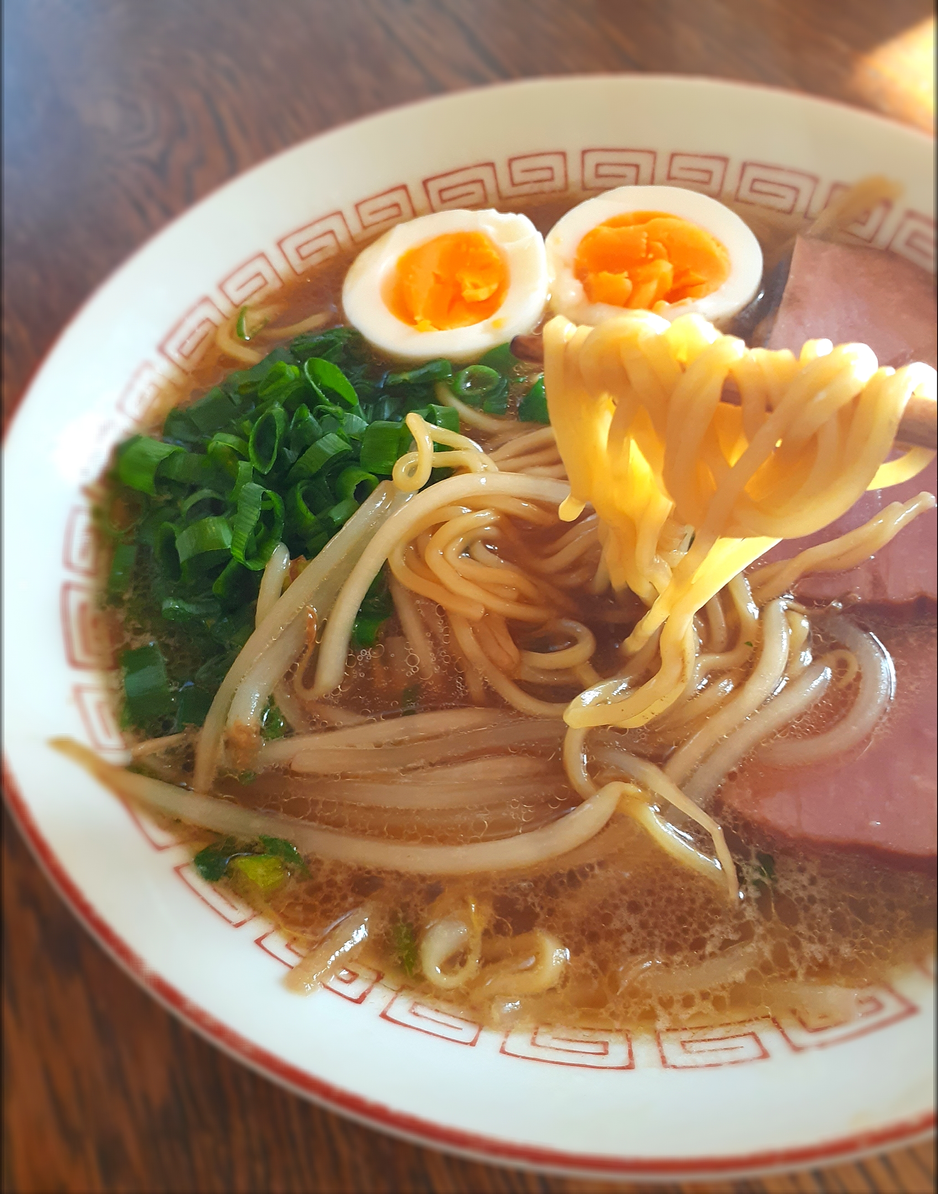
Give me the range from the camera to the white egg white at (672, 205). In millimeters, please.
231 mm

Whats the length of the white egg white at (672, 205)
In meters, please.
0.047 m

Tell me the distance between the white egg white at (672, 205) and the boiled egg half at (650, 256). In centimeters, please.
1.3 cm

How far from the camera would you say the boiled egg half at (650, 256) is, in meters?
0.229 m

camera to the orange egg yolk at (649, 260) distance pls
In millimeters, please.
229 mm

